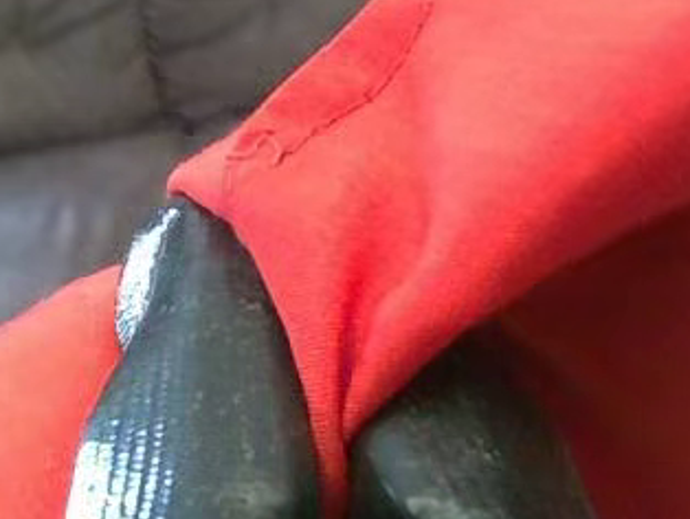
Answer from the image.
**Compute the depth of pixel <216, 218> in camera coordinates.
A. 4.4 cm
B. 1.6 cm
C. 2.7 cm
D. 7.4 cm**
D.

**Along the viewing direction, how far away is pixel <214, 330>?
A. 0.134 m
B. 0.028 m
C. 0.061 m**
C.

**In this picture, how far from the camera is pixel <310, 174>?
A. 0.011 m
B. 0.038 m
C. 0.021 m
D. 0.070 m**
D.

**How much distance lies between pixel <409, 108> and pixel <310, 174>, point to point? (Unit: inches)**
0.4 in

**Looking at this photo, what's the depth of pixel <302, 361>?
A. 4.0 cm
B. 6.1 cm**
B.

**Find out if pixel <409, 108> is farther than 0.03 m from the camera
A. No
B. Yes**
B.

